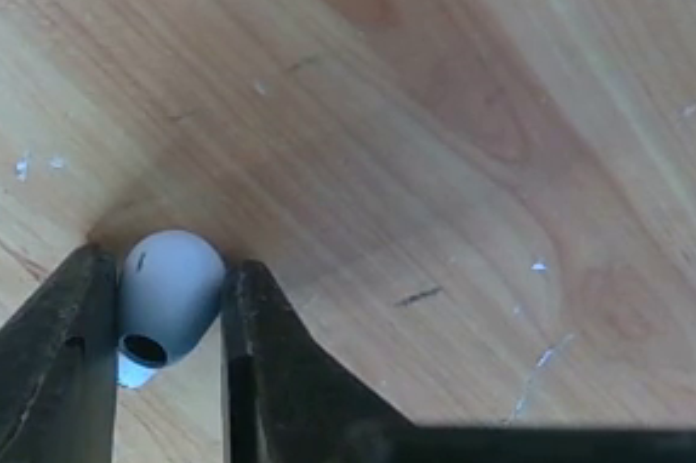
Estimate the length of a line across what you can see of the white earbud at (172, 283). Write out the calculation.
True size ≈ 1.8 cm
Edge pixels: (172, 231), (172, 362)
Apparent size = 362 - 231 = 131 px
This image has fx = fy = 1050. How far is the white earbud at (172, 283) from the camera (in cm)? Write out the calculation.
Distance = focal length · true size / apparent size = 1050 · 1.8 / 131 = 14.4 cm
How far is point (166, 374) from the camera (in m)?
0.165
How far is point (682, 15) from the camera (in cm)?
12.1
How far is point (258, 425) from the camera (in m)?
0.085
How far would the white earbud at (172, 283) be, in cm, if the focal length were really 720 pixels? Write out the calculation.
Distance = focal length · true size / apparent size = 720 · 1.8 / 131 = 9.9 cm
